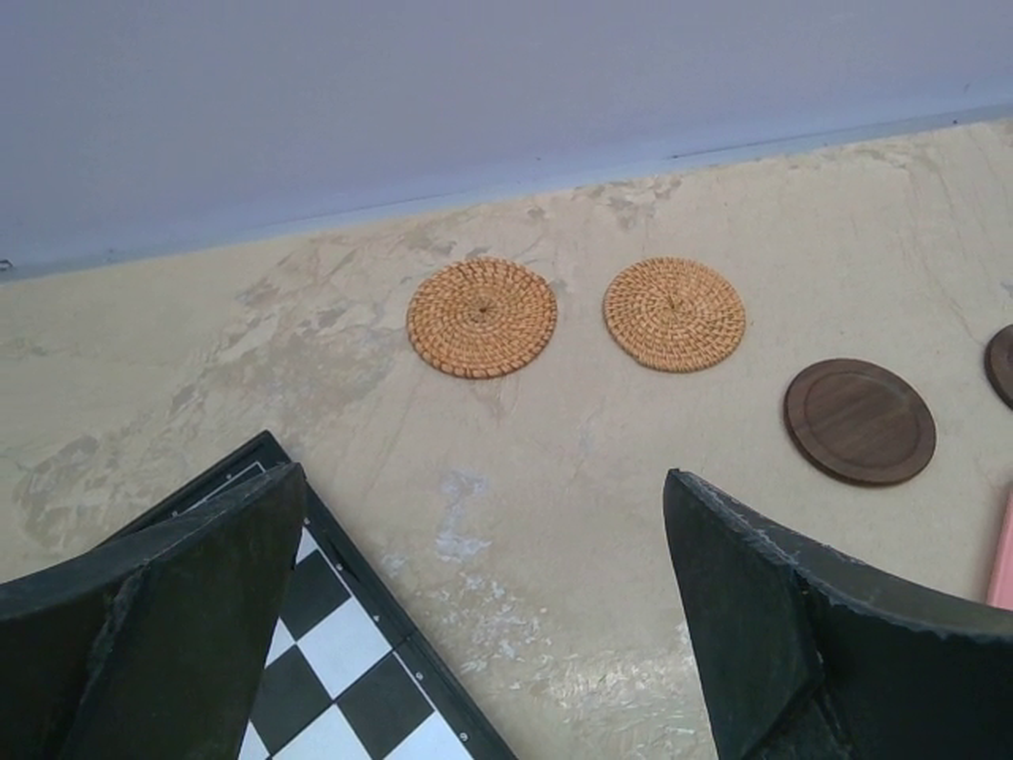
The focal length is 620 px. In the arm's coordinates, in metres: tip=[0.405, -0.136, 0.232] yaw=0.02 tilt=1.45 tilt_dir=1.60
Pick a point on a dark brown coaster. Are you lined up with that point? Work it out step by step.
Dark brown coaster: at (860, 423)
Where the gripper would land if lowered vertically: (526, 661)
Gap right in the image: about 0.211 m
Gap up in the image: about 0.131 m
Image right, in the arm's axes = (cos(yaw), sin(yaw)) = (cos(0.02), sin(0.02)) = (1.000, 0.020)
Image up, in the arm's axes = (-sin(yaw), cos(yaw)) = (-0.020, 1.000)
Move = gap right * image right + gap up * image up = 0.211 * (1.000, 0.020) + 0.131 * (-0.020, 1.000) = (0.208, 0.135) m
Goal = tip + move = (0.405, -0.136) + (0.208, 0.135) = (0.613, -0.001) m
Length of the move = sqrt(0.208^2 + 0.135^2) = 0.248 m
Lined up (within 0.02 m)? 0.248 >= 0.02, so no
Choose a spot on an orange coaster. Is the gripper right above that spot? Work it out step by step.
Orange coaster: at (483, 312)
Where the gripper would land if lowered vertically: (526, 661)
Gap right in the image: about -0.026 m
Gap up in the image: about 0.231 m
Image right, in the arm's axes = (cos(yaw), sin(yaw)) = (cos(0.02), sin(0.02)) = (1.000, 0.020)
Image up, in the arm's axes = (-sin(yaw), cos(yaw)) = (-0.020, 1.000)
Move = gap right * image right + gap up * image up = -0.026 * (1.000, 0.020) + 0.231 * (-0.020, 1.000) = (-0.031, 0.230) m
Goal = tip + move = (0.405, -0.136) + (-0.031, 0.230) = (0.374, 0.094) m
Length of the move = sqrt((-0.031)^2 + 0.230^2) = 0.232 m
Lined up (within 0.02 m)? 0.232 >= 0.02, so no
